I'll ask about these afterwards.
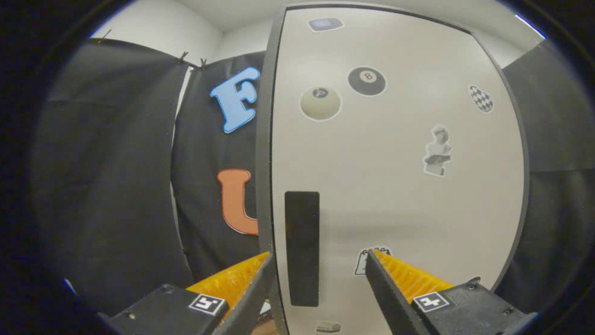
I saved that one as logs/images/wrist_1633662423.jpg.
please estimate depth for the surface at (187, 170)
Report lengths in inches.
about 41 inches

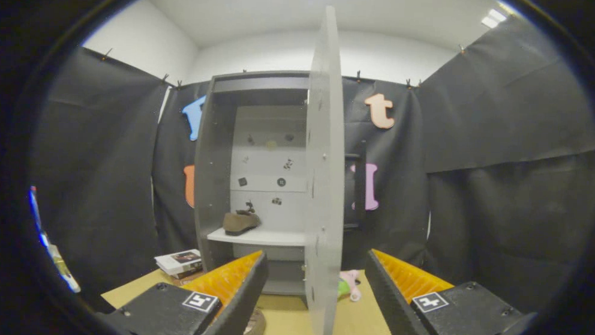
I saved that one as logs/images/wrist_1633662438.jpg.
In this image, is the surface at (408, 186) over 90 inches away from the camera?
no

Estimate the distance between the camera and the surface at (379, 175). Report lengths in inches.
about 42 inches

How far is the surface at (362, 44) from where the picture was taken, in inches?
about 52 inches

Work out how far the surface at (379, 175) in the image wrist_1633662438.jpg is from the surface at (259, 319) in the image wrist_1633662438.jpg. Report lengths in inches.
about 40 inches

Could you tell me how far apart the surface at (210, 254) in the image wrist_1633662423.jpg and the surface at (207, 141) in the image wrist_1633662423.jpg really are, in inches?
about 29 inches

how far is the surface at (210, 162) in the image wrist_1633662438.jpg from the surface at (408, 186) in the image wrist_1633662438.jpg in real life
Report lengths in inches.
about 42 inches

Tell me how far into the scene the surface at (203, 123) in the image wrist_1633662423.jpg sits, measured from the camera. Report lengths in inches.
about 41 inches

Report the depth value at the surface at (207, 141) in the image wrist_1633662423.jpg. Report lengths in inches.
about 41 inches

